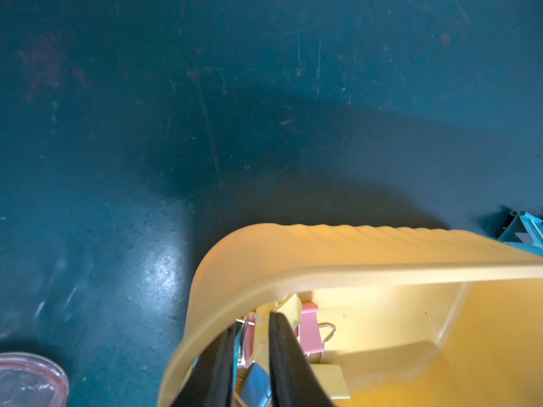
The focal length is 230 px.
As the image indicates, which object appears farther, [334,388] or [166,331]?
[334,388]

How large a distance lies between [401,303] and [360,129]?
0.140 meters

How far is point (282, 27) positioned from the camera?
10.6 cm

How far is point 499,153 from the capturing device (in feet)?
0.584

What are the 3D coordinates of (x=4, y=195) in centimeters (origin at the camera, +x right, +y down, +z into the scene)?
(-12.0, -0.3, 9.2)

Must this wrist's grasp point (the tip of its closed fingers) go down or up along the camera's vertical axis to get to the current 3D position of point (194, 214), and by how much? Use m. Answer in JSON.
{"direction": "up", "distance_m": 0.042}

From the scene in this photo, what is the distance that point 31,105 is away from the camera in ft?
0.280

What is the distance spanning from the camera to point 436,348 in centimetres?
22.0

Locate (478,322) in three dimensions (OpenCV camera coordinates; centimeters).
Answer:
(16.0, 8.6, 19.5)

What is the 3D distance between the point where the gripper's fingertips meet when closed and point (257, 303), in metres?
0.036

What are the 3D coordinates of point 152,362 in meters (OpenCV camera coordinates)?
(-0.078, 0.097, 0.145)

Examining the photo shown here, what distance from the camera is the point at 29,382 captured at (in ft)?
0.391

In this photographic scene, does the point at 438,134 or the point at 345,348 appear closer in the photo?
the point at 438,134

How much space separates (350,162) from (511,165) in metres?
0.139

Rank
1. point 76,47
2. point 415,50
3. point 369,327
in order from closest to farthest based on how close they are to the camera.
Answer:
point 76,47 → point 415,50 → point 369,327

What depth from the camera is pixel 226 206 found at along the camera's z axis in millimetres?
126

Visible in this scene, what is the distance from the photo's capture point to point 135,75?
0.094 m

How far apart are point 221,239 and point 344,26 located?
0.123m

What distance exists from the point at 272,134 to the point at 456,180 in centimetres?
14.2

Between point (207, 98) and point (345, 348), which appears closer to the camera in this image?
point (207, 98)

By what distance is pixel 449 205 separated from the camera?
0.589ft

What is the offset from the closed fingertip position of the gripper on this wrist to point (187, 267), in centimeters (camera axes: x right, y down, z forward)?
(-4.1, -1.3, 3.4)

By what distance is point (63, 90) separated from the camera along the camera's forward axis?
0.087 metres

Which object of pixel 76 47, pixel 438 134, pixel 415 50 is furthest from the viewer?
pixel 438 134

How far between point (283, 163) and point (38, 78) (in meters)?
0.114

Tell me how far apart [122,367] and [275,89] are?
0.181 metres

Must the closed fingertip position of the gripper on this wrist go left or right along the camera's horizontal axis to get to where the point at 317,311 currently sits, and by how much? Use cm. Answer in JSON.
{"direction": "right", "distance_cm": 3.7}
